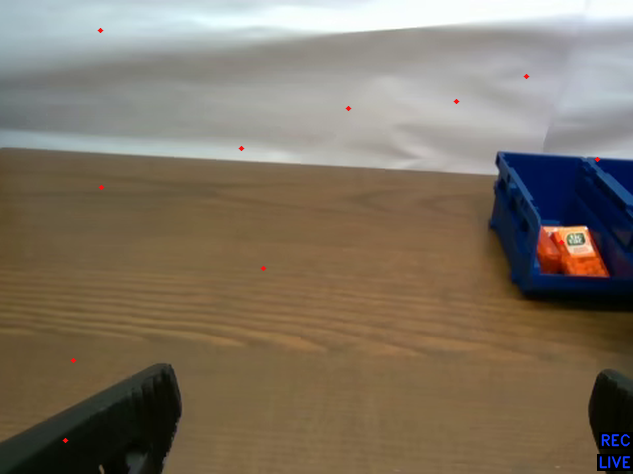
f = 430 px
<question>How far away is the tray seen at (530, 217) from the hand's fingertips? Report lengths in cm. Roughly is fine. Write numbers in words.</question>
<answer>Thirty-one centimetres</answer>
